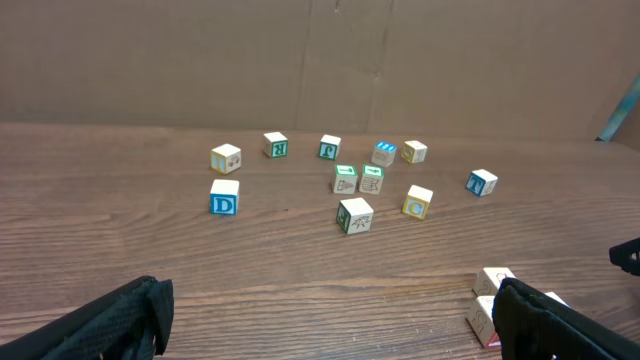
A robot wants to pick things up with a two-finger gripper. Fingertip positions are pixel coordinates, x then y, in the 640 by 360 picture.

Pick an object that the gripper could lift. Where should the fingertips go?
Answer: [[207, 156], [242, 174]]

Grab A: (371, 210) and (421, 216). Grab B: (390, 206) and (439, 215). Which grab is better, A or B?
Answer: B

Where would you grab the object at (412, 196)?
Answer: [[397, 201], [433, 213]]

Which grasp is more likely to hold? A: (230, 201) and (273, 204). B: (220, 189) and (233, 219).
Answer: B

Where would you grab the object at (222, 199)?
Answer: [[203, 202], [247, 204]]

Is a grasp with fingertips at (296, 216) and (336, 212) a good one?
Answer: No

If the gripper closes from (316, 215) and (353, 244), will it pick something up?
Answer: No

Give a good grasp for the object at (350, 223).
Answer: [[333, 209], [369, 237]]

